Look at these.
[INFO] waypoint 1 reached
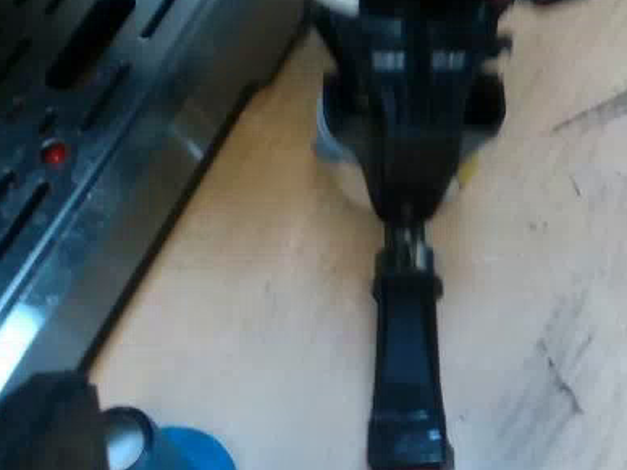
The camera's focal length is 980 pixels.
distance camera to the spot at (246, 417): 14.8 inches
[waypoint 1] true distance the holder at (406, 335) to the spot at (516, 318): 2.3 inches
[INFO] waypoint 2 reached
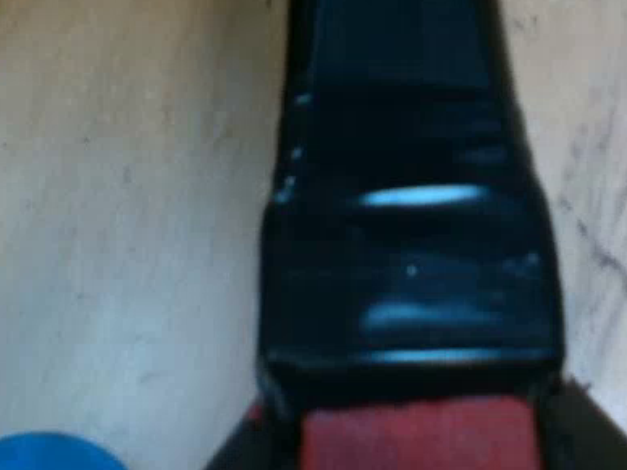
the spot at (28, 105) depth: 10.3 inches
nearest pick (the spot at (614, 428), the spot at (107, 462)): the spot at (614, 428)
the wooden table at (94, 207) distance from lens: 9.9 inches
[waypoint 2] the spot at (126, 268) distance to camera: 9.7 inches
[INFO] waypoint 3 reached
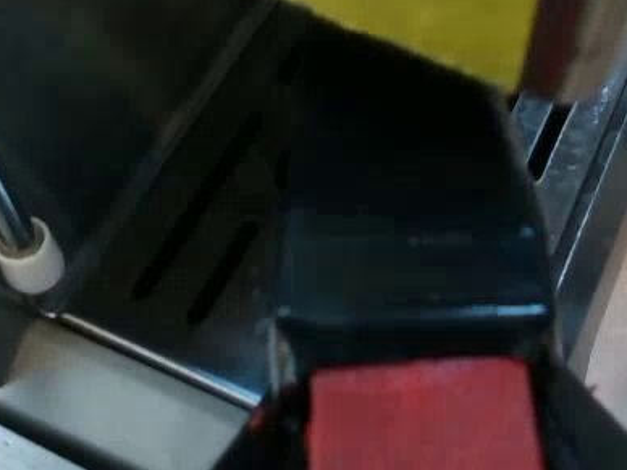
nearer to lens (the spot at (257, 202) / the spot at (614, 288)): the spot at (257, 202)
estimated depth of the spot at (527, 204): 3.7 inches
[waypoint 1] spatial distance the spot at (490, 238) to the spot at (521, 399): 2.7 inches
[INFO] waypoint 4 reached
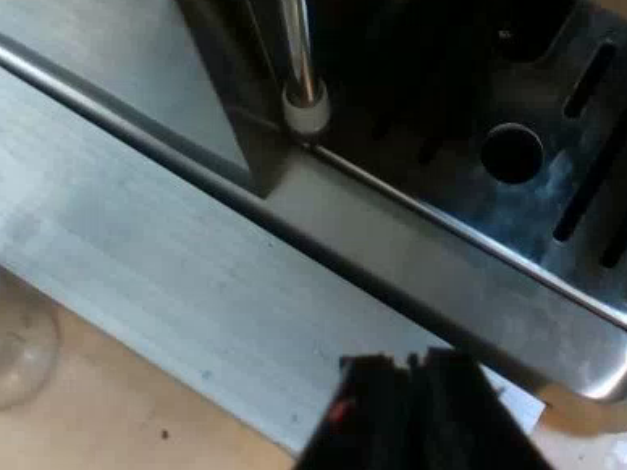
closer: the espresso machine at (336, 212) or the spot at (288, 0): the spot at (288, 0)
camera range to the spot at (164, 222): 11.6 inches
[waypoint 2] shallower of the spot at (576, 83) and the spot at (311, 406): the spot at (311, 406)
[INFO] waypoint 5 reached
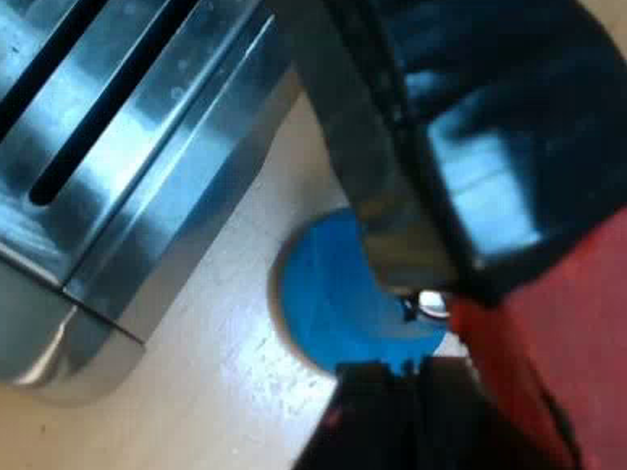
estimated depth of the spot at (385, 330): 10.3 inches
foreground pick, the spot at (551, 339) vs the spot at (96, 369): the spot at (551, 339)
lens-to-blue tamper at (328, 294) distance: 10.3 inches
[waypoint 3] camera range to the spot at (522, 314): 3.4 inches
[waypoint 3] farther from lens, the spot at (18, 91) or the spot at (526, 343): the spot at (18, 91)
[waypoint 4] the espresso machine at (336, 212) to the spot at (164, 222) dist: 2.0 inches
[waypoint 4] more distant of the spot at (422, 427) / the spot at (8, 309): the spot at (8, 309)
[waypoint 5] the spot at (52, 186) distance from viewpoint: 8.4 inches
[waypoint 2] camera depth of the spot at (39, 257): 9.8 inches
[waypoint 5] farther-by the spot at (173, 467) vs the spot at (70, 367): 2.1 inches
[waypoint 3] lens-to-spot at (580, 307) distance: 10.2 inches
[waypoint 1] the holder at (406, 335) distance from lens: 13.5 inches
